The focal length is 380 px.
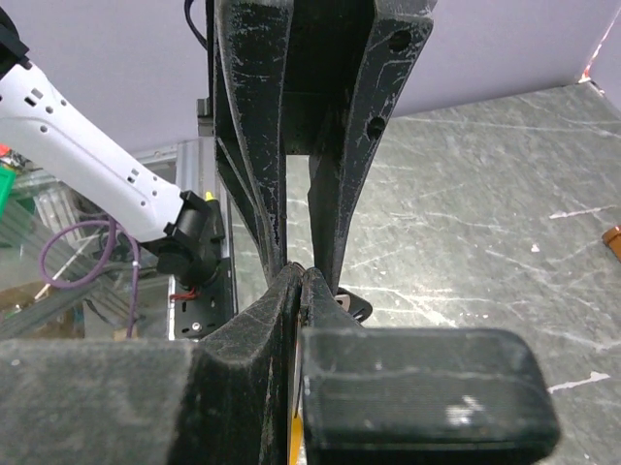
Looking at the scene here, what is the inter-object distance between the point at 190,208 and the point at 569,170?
0.59 meters

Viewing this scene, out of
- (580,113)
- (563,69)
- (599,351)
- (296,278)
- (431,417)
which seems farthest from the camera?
(563,69)

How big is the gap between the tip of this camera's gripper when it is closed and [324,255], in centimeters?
2.0

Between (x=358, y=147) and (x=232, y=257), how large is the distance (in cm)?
46.2

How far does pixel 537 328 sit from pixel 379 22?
488mm

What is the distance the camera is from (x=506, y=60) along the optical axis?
706 mm

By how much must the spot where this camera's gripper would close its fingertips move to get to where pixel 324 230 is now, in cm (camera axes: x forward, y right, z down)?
(1.8, 0.6, -1.7)

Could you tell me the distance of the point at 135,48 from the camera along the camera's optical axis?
1.884 ft

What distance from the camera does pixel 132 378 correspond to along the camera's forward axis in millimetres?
32

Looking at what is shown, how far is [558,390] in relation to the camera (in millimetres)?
439

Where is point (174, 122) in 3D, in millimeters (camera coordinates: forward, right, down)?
(693, -262, -196)

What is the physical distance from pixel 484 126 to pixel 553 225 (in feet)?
0.74

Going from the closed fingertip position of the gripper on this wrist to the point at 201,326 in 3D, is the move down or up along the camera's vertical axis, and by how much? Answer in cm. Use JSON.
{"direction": "down", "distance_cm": 11.3}

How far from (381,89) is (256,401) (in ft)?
0.38

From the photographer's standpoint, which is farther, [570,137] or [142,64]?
[570,137]

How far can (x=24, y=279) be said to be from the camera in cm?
59.3

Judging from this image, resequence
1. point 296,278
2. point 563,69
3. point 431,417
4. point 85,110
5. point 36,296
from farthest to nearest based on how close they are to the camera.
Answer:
point 563,69 → point 85,110 → point 36,296 → point 296,278 → point 431,417

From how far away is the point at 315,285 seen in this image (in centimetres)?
12.1

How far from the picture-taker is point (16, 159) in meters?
0.71

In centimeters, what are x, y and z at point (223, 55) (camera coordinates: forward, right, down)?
(11.4, -2.8, -5.2)

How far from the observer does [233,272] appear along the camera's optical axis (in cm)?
56.4

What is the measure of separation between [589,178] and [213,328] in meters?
0.62

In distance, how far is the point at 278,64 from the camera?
0.12 meters

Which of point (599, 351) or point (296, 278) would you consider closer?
point (296, 278)

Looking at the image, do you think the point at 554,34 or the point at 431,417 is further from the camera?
the point at 554,34

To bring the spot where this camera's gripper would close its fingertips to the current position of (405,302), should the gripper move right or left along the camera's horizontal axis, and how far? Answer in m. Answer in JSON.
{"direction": "right", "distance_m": 0.122}

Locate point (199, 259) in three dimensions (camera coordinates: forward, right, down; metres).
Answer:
(0.465, -0.144, 0.036)
